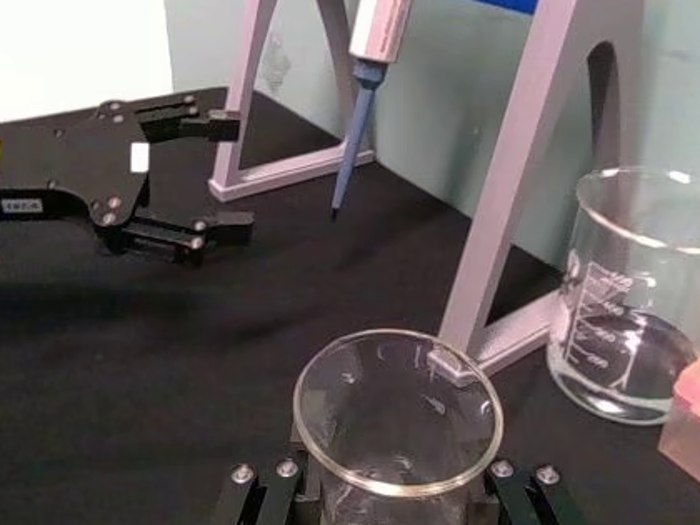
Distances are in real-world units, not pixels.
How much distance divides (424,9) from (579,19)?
0.857ft

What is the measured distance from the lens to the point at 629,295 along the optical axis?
32.6 cm

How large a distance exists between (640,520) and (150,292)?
0.322 metres

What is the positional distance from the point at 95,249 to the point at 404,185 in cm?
27.4

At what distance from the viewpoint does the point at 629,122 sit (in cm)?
37.0

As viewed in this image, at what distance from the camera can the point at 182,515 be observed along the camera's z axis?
12.21 inches

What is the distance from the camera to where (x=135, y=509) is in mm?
313

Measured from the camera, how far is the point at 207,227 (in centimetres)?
32.6

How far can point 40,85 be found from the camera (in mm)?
971

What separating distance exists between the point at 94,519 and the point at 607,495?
24.4 cm

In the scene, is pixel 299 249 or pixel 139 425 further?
pixel 299 249

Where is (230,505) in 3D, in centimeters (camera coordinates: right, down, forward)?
(-2.4, 4.8, 13.5)

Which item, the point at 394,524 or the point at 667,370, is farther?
the point at 667,370

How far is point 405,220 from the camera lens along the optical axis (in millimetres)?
553

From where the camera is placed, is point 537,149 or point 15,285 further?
point 15,285

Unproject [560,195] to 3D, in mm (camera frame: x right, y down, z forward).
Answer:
(156, -50, 480)

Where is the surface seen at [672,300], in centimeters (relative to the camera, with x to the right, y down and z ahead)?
(15.8, 1.9, 32.0)

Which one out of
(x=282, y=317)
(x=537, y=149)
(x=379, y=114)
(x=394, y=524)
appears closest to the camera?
(x=394, y=524)

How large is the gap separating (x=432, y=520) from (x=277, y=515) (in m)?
0.034

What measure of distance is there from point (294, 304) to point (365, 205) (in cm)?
15.6

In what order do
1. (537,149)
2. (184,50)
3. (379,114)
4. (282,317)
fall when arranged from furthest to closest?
1. (184,50)
2. (379,114)
3. (282,317)
4. (537,149)

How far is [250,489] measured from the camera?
0.140m

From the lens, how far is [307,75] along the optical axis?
719mm
